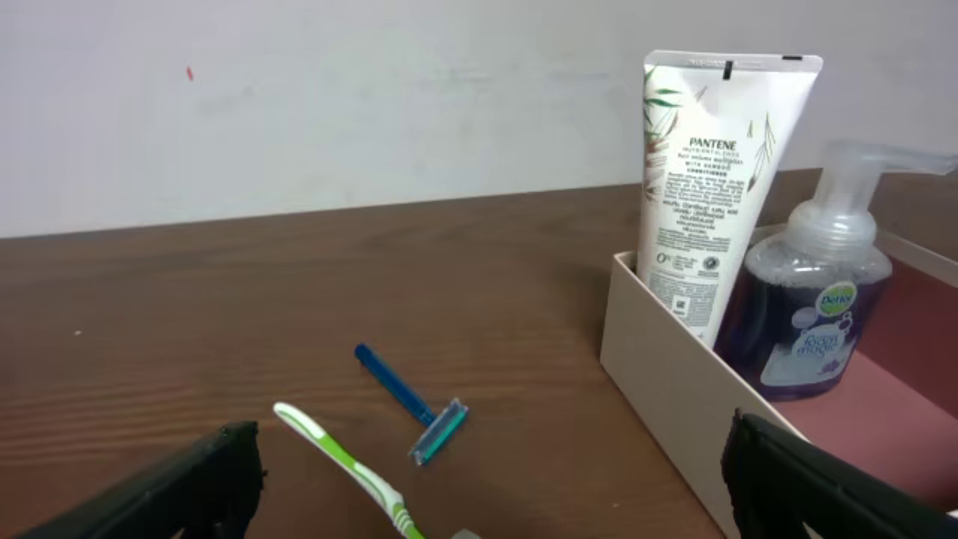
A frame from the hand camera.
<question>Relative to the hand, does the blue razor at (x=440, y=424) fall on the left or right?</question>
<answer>left</answer>
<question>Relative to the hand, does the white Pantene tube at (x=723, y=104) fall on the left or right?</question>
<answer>right</answer>
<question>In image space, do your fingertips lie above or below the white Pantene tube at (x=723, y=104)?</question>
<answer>below</answer>
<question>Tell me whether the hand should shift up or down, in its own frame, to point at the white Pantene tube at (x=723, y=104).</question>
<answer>up</answer>
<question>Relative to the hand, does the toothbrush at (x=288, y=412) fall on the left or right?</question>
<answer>left</answer>
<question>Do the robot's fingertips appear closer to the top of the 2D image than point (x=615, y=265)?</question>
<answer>no</answer>
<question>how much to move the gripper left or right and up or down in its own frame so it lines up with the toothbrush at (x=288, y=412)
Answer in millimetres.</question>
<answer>left by 125 millimetres, then down by 145 millimetres</answer>
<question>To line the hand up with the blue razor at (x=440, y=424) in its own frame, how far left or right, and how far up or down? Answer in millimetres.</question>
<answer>left by 27 millimetres, then down by 147 millimetres</answer>
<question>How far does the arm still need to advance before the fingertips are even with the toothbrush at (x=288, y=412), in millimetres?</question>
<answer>167 millimetres</answer>
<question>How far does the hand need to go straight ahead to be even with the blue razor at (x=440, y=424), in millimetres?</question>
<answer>158 millimetres</answer>
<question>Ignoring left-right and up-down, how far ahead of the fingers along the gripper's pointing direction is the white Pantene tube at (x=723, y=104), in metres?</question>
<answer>0.171 metres</answer>
